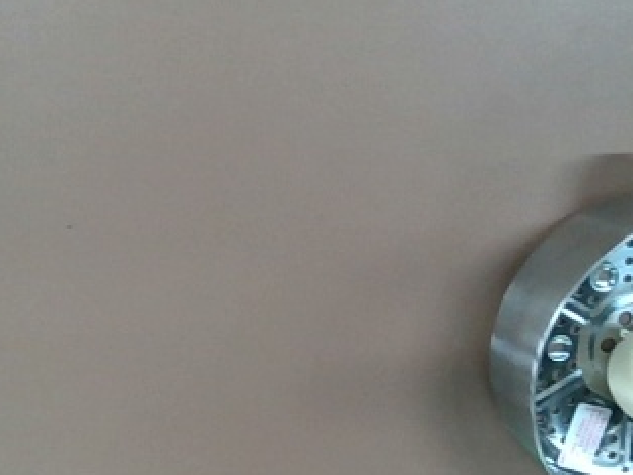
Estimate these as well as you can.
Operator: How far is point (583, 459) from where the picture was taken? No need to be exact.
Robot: 25 inches
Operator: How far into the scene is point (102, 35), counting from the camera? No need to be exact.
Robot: 20 inches
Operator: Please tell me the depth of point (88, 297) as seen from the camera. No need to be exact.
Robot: 22 inches
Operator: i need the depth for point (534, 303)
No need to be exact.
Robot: 22 inches
